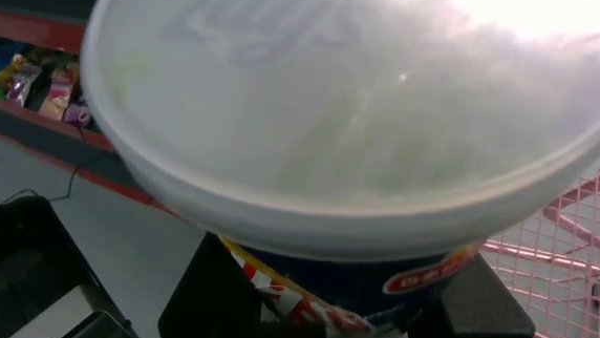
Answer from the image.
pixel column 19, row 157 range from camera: 5.4 ft
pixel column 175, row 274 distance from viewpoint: 3.9 ft
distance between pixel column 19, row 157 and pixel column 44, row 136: 0.7 ft
